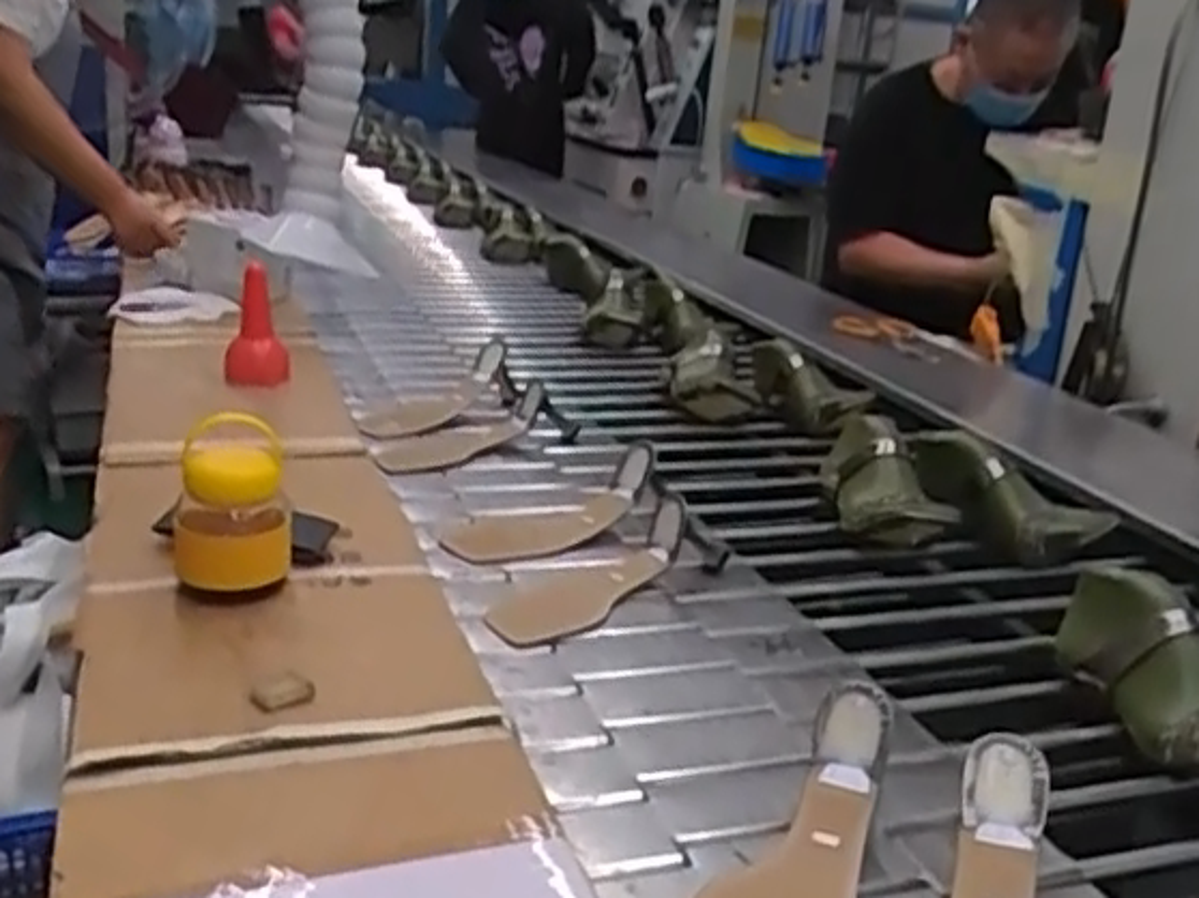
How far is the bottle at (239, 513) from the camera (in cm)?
84.6
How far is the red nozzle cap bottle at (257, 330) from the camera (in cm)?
133.6
